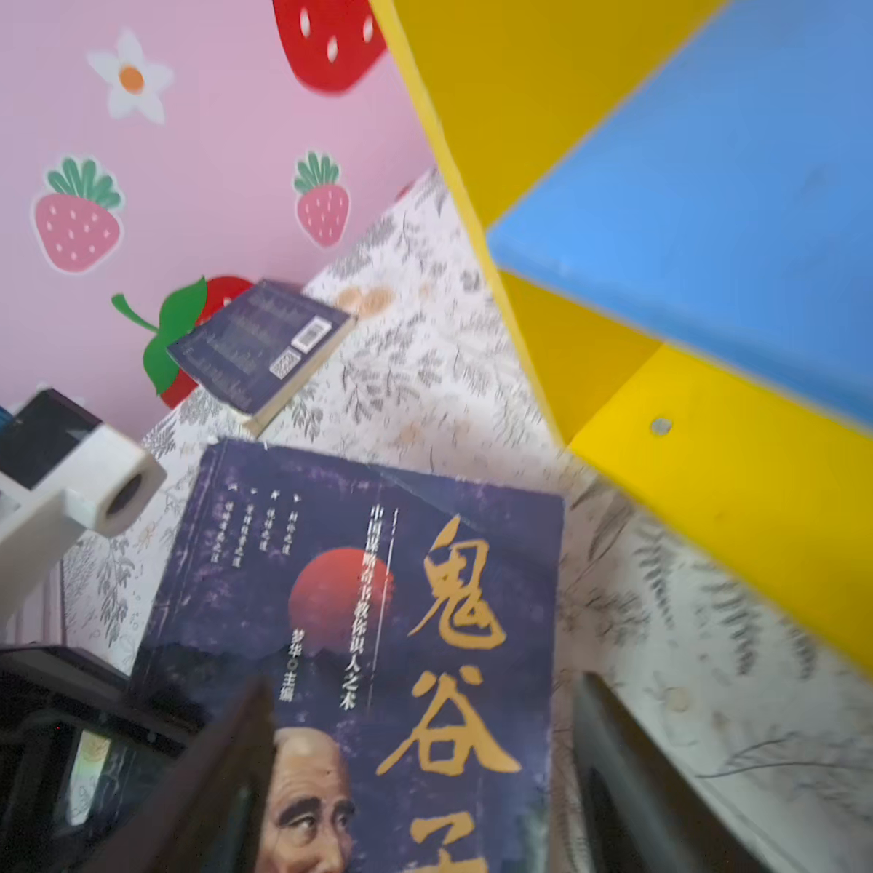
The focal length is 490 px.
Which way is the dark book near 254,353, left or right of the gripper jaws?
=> left
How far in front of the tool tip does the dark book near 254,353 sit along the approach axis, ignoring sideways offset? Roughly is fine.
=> 15 in
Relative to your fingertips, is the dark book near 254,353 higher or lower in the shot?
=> higher
